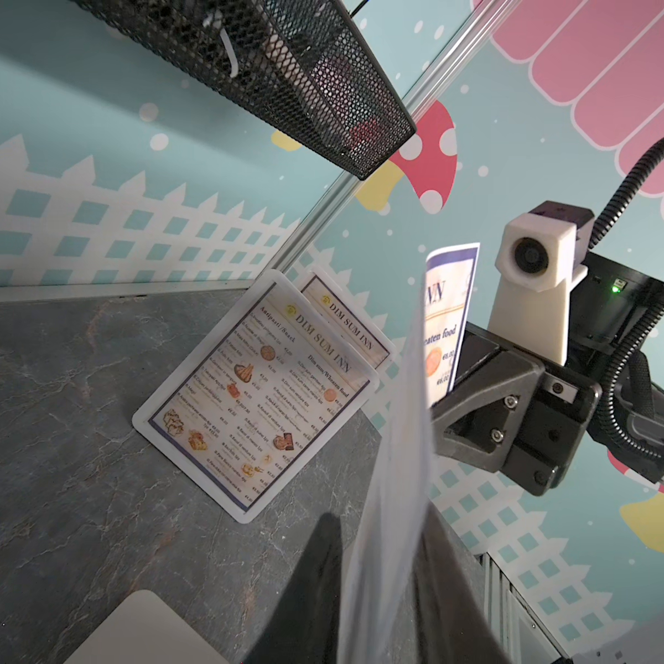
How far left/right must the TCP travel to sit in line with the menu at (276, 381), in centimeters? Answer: 10 centimeters left.
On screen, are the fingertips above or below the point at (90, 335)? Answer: Below.
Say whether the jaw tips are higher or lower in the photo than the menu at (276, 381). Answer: Lower.
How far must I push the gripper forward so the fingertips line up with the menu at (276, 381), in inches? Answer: 11 inches.
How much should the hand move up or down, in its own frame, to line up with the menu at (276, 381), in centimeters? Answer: 15 centimeters down.
